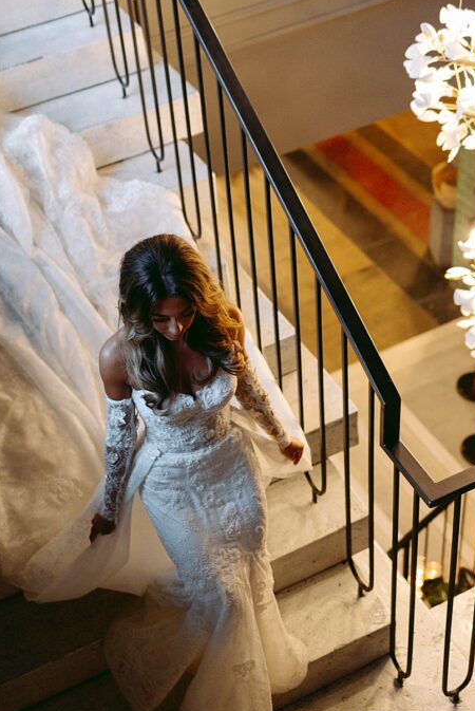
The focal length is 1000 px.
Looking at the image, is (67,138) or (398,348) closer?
(67,138)

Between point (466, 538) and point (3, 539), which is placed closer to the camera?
point (3, 539)

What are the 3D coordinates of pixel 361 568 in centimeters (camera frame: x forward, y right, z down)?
(309, 37, 64)

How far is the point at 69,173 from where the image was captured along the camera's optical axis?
3.39 metres

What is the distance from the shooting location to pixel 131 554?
2633mm

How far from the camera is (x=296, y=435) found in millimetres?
2769

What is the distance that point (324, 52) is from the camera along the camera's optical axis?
5.49 metres

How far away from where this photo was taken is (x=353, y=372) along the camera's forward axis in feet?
28.2

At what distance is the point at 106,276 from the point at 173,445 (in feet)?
3.19

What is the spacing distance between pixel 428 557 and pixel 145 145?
455 cm

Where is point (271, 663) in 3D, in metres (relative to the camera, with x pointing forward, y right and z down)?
(2.60, 0.09, 0.78)

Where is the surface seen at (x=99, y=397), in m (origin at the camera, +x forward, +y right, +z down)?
(2.81, -0.39, 0.12)

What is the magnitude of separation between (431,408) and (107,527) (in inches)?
232

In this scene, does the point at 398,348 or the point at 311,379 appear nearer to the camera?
the point at 311,379

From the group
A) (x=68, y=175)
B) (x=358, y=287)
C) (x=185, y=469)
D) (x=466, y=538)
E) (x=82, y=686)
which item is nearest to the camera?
(x=185, y=469)

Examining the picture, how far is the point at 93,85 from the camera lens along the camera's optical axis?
151 inches

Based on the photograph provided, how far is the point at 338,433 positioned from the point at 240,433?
2.49ft

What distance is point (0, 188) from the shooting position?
313cm

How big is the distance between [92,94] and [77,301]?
119 centimetres

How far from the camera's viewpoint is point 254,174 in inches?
383

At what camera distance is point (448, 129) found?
2601 millimetres

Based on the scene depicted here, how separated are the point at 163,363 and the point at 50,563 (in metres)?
0.73

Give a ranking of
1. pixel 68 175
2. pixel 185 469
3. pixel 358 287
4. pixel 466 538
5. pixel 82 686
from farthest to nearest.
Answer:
1. pixel 358 287
2. pixel 466 538
3. pixel 68 175
4. pixel 82 686
5. pixel 185 469
